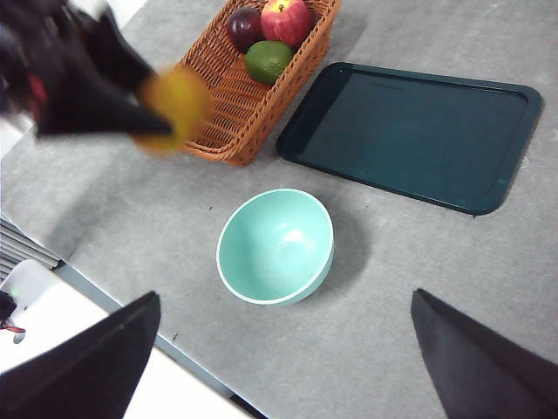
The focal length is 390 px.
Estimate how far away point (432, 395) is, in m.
0.317
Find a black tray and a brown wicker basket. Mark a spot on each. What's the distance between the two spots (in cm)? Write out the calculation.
Black tray: at (440, 140), depth ≈ 42.7 cm
Brown wicker basket: at (245, 133), depth ≈ 45.3 cm
Difference in the image plane ≈ 21.5 cm
Depth difference = 45.3 - 42.7 = 2.6 cm
Distance = sqrt(difference in the image plane^2 + depth difference^2) = sqrt(21.5^2 + 2.6^2) = 21.7 cm
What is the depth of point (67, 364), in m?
0.080
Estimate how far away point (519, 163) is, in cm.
38.5
